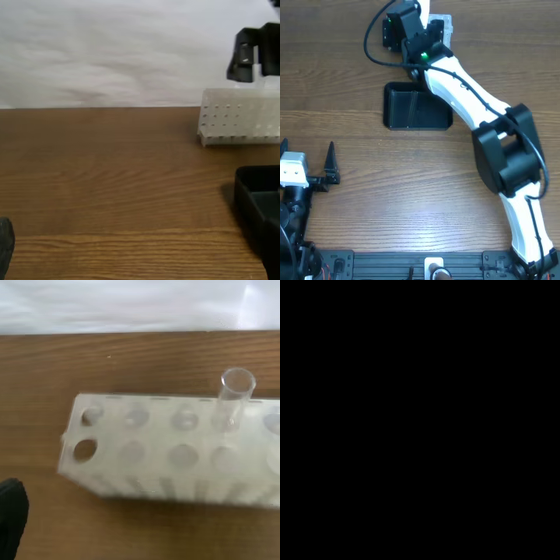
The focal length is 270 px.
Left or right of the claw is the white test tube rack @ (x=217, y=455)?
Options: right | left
right
